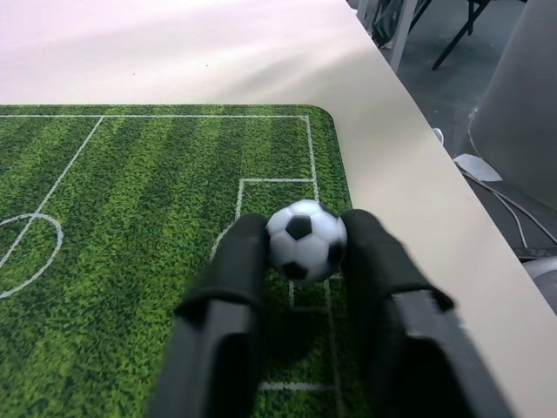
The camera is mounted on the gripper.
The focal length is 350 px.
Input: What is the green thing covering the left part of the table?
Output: It is a mat printed to look like a soccer field.
Input: Does the camera see the soccer ball near (305, 239) from a shorter distance than pixel (56, 205)?
Output: yes
Input: how far is the soccer ball near (305, 239) from pixel (289, 347) in real life
Output: 1.3 inches
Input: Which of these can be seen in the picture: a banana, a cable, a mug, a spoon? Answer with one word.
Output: Cable
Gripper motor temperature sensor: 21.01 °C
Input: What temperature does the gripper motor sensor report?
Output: 21.01 °C
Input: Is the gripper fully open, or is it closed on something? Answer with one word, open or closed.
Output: Closed
